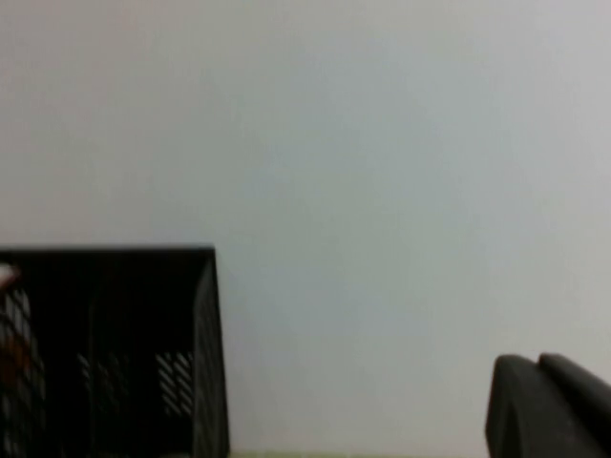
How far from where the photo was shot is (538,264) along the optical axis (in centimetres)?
52.3

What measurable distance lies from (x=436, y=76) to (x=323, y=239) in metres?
0.169

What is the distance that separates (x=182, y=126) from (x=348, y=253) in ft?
0.606

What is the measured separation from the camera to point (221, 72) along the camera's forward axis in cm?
48.3

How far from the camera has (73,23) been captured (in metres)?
0.478

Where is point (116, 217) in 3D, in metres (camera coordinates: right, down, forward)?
(-0.164, -0.017, 0.523)

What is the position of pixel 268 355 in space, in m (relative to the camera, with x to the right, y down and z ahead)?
(-0.029, 0.117, 0.564)

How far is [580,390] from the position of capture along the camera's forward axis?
0.312 ft

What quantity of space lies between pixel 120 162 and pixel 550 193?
374 millimetres

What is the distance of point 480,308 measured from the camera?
53.9cm

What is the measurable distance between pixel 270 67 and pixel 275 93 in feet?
0.069

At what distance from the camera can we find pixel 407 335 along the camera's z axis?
0.552 metres

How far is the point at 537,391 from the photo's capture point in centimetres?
9.5

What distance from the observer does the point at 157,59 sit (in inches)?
18.99

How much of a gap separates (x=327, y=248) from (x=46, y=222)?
0.257 metres

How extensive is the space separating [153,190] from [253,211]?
0.091 meters

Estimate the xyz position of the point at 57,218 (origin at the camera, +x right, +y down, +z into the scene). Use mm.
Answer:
(-217, -16, 526)

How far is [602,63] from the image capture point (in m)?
0.469
